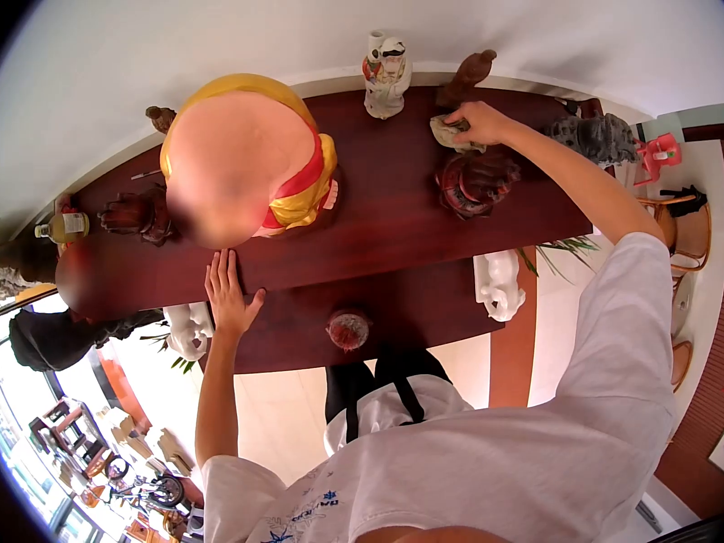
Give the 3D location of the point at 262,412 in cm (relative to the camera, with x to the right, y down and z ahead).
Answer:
(-72.1, 100.2, 170.9)

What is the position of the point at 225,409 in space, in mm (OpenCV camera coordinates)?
(-238, 236, 394)

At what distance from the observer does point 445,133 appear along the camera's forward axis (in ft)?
1.59

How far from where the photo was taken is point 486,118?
0.36 m

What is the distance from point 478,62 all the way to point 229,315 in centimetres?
64.8

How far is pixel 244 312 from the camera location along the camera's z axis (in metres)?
0.54

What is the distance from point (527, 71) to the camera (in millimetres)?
412

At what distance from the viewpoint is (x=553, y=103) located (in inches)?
20.02

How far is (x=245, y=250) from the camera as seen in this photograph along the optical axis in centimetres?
54.4

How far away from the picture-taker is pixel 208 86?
0.569 feet

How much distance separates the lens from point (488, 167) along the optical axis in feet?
1.18

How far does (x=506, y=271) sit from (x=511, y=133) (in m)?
0.42

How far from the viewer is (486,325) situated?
0.85m

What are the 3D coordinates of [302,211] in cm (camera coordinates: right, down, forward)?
(-5.8, -5.7, 26.1)

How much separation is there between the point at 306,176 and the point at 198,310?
79.9 cm
